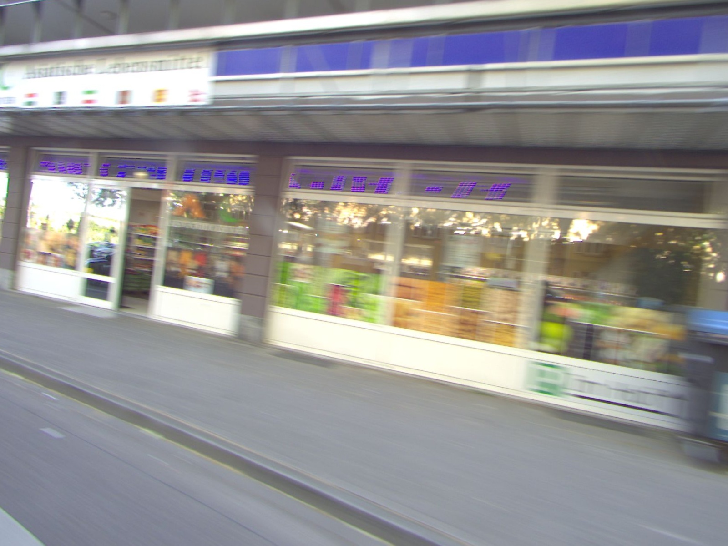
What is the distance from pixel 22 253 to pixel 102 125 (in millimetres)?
4182

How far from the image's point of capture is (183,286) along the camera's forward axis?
26.4ft

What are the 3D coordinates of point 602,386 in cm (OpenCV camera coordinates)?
(290, 134, 535)

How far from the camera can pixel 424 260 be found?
25484 mm

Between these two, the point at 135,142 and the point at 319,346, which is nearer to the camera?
the point at 319,346

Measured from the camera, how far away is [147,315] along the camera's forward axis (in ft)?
29.3

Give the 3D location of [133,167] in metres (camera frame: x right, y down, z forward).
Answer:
(-4.91, -2.16, 9.82)

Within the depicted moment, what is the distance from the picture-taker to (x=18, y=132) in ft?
29.7

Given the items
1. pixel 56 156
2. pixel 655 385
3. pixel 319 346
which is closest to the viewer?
pixel 655 385

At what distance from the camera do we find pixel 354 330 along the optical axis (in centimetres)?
676

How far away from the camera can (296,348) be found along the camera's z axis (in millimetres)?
7119

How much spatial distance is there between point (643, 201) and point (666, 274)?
1603 mm

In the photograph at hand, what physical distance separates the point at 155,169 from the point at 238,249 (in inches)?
166

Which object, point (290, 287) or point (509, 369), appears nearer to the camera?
point (509, 369)

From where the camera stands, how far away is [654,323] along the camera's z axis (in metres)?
5.25

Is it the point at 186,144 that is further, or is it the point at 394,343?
the point at 186,144

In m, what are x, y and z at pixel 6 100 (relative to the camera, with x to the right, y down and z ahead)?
(-6.11, -2.83, 7.95)

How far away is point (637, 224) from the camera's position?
535cm

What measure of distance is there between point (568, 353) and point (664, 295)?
1.49 meters

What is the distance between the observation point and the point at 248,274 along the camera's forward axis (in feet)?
24.2

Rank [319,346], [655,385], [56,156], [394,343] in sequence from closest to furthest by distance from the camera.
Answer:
[655,385] → [394,343] → [319,346] → [56,156]

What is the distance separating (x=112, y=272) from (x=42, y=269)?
7.12 feet

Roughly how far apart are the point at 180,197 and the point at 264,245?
229 cm
